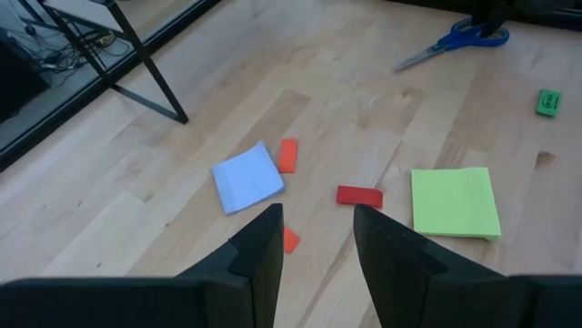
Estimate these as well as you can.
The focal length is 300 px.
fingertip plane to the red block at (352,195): 0.201 m
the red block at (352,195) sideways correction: right 0.055 m
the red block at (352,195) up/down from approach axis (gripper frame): down 0.086 m
